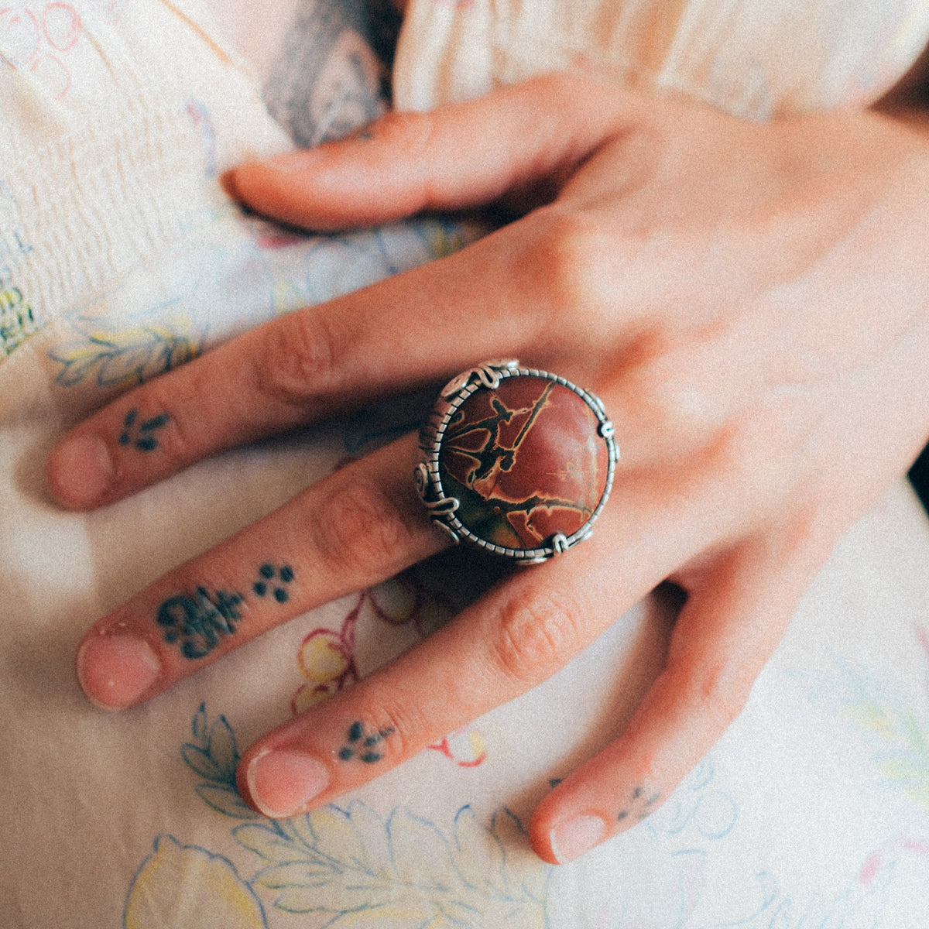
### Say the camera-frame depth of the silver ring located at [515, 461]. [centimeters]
roughly 14.4 centimeters

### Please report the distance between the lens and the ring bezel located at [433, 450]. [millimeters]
roughly 144 millimeters

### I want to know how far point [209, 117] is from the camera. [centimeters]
roughly 15.5 centimeters

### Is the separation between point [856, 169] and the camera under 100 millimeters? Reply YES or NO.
NO

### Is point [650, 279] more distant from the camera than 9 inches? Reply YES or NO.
NO

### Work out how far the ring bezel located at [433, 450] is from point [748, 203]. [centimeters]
roughly 8.2 centimeters

